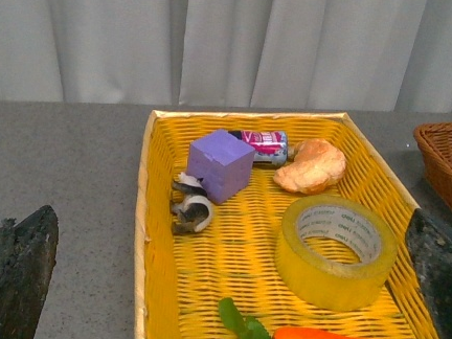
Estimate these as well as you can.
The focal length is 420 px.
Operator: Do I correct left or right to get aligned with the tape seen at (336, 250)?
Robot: right
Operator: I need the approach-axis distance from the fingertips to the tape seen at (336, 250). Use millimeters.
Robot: around 257 mm
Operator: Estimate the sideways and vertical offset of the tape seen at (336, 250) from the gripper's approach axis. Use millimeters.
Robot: right: 150 mm; down: 259 mm
